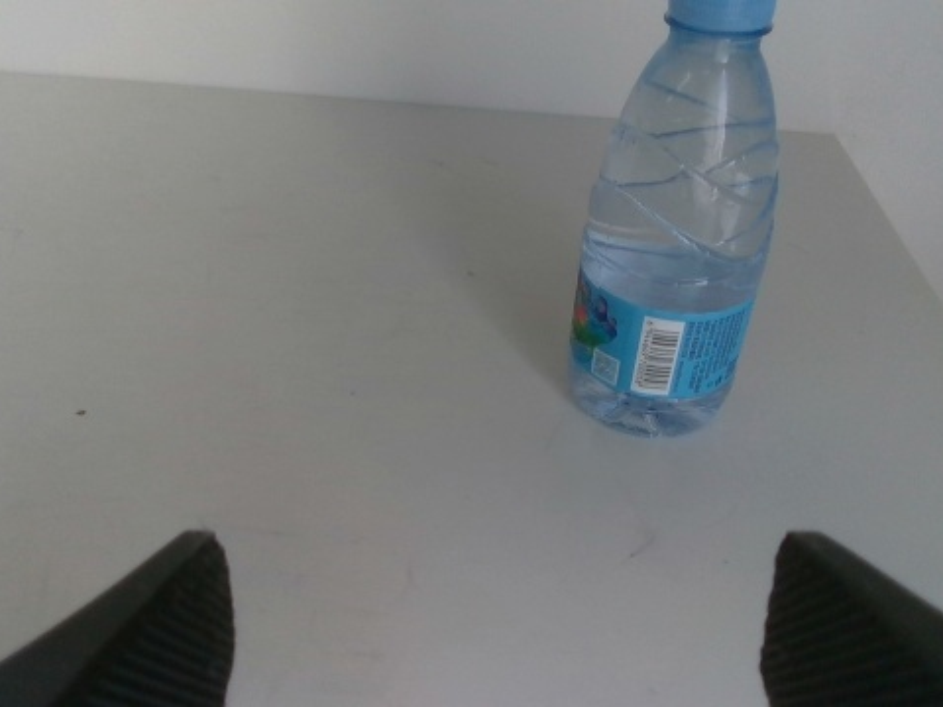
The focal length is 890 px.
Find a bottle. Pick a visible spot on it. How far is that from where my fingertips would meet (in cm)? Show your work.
Where the fingertips would meet: at (499, 597), depth ≈ 11.9 cm
Bottle: at (682, 199), depth ≈ 28.0 cm
Ahead = object depth - fingertip depth = 28.0 - 11.9 = 16.1 cm
Right of the fingertips ≈ 6.8 cm
Down from the fingertips ≈ -8.2 cm
Distance = √(ahead² + right² + down²) = √(16.1² + 6.8² + (-8.2)²) = 19.3 cm
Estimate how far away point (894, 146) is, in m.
0.589
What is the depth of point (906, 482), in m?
0.330
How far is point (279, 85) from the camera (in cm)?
62.6
